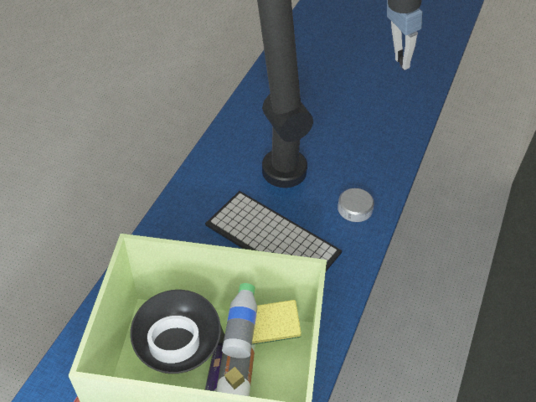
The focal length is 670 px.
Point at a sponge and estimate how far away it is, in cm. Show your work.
Pixel: (276, 322)
Opposite edges: (254, 325), (298, 318)
Span in pixels = √((298 - 254)² + (325 - 318)²) = 45 px
Actual span ≈ 8.2 cm
Distance from the camera = focal length · actual span / span in pixels = 670 · 8.2 / 45 = 122.1 cm
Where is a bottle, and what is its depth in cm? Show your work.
Pixel: (240, 323)
Opposite edges: (235, 357), (248, 283)
Span in pixels = √((248 - 235)² + (357 - 283)²) = 75 px
Actual span ≈ 13.7 cm
Distance from the camera = focal length · actual span / span in pixels = 670 · 13.7 / 75 = 122.4 cm
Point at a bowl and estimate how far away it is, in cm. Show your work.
Pixel: (176, 335)
Opposite edges: (143, 363), (207, 299)
Span in pixels = √((207 - 143)² + (363 - 299)²) = 91 px
Actual span ≈ 15.9 cm
Distance from the camera = focal length · actual span / span in pixels = 670 · 15.9 / 91 = 117.1 cm
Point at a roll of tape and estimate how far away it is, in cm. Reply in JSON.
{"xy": [174, 353], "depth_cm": 116.7}
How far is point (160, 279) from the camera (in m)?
1.380
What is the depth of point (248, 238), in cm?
154.8
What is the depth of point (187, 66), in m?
3.256
